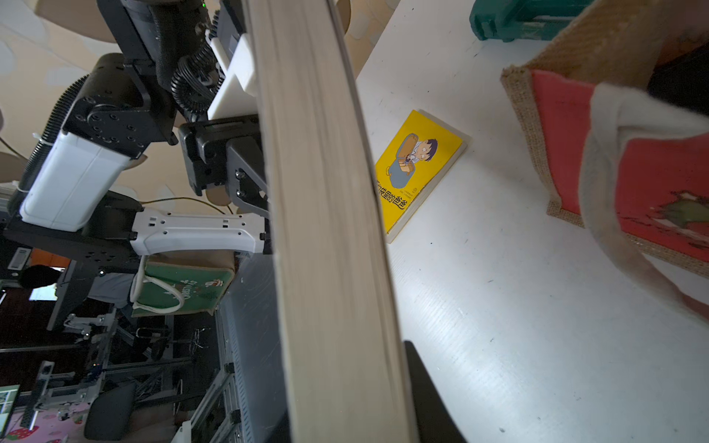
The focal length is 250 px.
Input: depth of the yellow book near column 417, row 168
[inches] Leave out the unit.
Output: 17.2
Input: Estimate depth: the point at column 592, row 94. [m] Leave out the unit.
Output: 0.106
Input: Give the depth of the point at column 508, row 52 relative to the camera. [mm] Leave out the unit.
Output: 388
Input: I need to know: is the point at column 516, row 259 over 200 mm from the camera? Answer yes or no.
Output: Yes.
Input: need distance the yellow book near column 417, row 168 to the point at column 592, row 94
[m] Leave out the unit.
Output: 0.333
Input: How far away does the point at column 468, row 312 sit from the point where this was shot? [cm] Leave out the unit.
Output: 34.1
